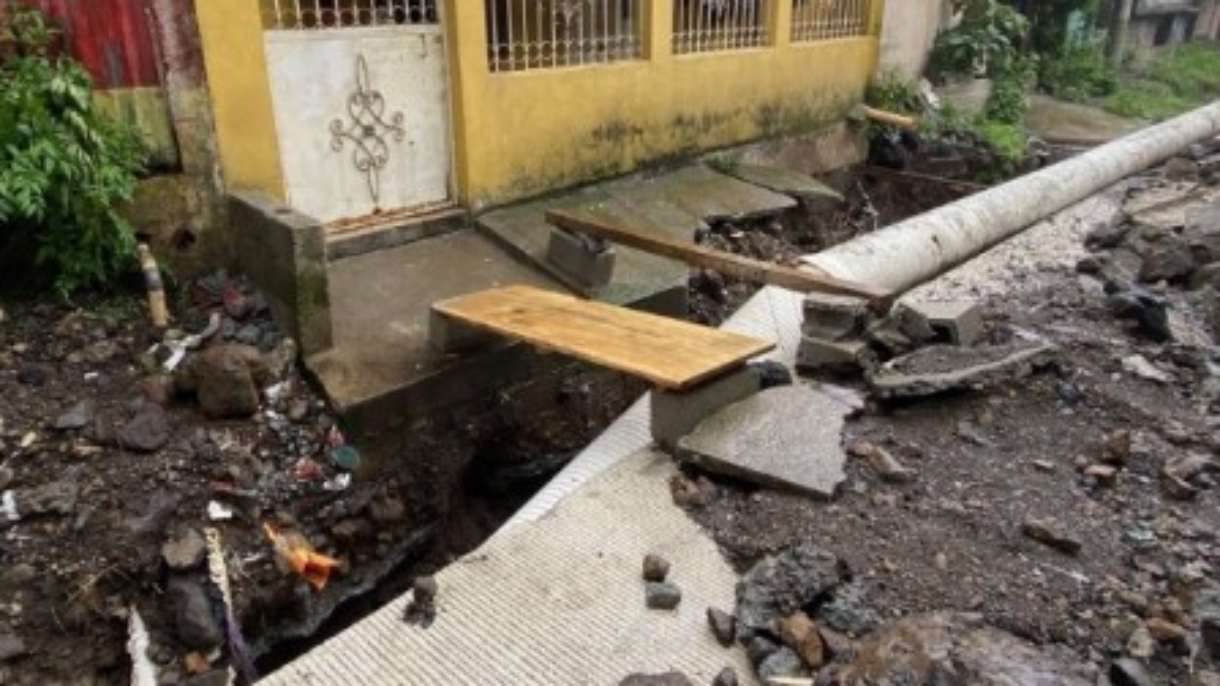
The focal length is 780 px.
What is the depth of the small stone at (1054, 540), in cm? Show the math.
Edges: (1021, 523), (1081, 549)
Real size ≈ 20.5 cm
Size in the image = sqrt((1081 - 1021)^2 + (549 - 523)^2) = 65 px
Depth = focal length * real size / size in the image = 780 * 20.5 / 65 = 246.0 cm
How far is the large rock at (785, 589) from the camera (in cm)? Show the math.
Edges: (739, 629), (845, 561)
Real size ≈ 37.3 cm
Size in the image = sqrt((845 - 739)^2 + (629 - 561)^2) = 126 px
Depth = focal length * real size / size in the image = 780 * 37.3 / 126 = 230.9 cm
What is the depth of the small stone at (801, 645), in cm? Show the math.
Edges: (784, 615), (823, 666)
Real size ≈ 17.8 cm
Size in the image = sqrt((823 - 784)^2 + (666 - 615)^2) = 64 px
Depth = focal length * real size / size in the image = 780 * 17.8 / 64 = 216.9 cm
